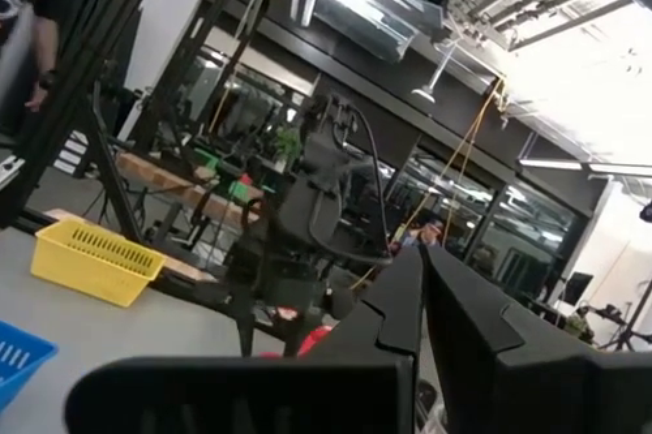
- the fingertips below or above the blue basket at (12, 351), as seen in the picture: above
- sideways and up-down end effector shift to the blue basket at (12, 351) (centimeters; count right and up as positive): [-32.8, -18.8]
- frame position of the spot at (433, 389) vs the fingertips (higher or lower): lower
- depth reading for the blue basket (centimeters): 35.3
